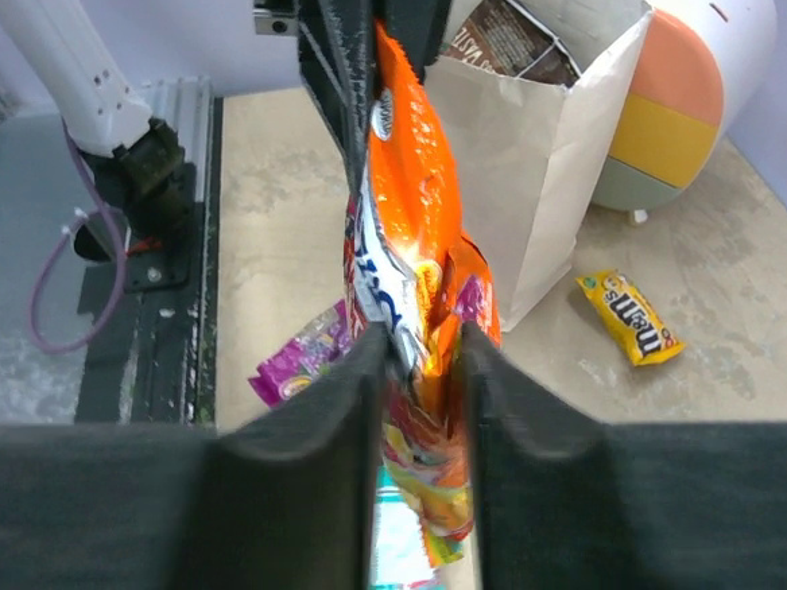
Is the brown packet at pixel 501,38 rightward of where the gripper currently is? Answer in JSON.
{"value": true}
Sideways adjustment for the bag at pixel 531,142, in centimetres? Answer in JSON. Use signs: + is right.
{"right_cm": 7.0}
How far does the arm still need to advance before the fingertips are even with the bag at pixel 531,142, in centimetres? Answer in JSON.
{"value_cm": 20.7}
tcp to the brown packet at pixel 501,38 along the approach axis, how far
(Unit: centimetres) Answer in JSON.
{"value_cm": 38.4}
